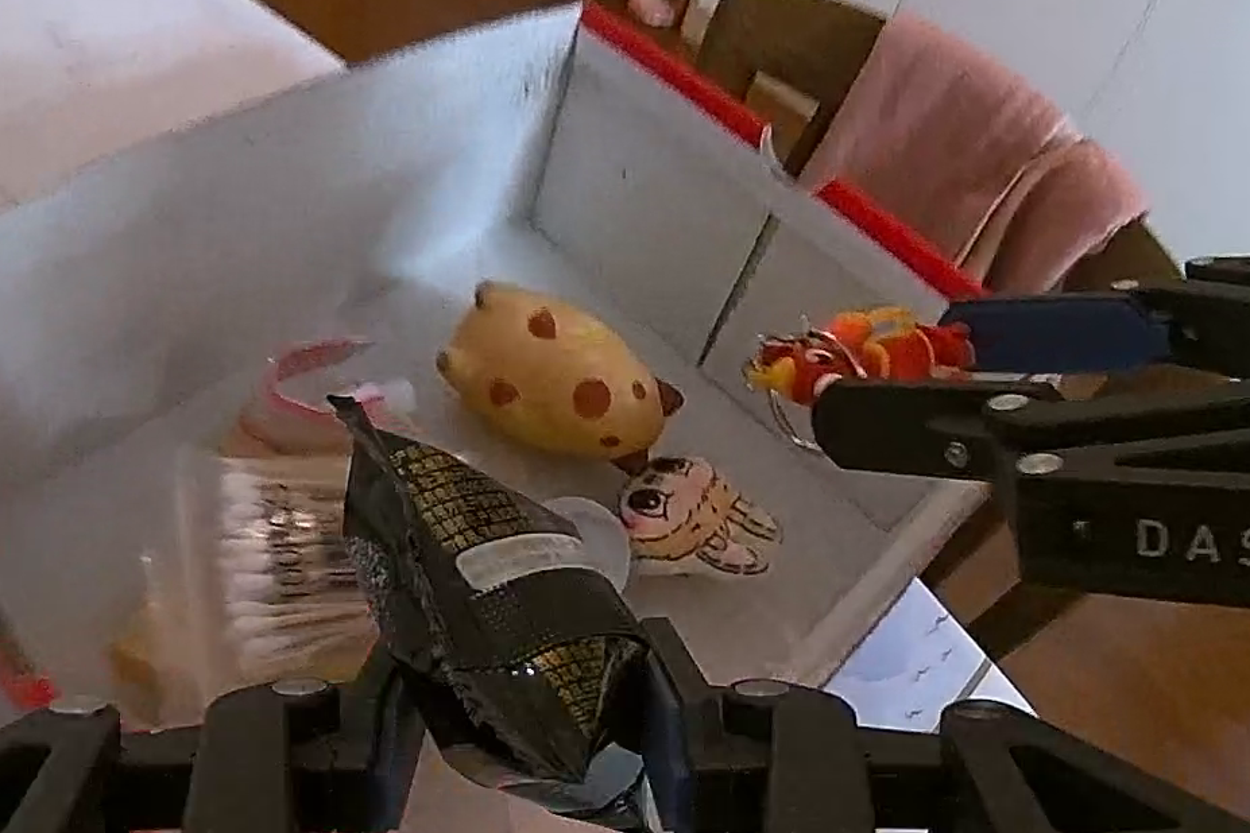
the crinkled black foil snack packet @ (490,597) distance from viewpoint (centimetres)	11.2
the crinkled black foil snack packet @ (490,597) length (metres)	0.044
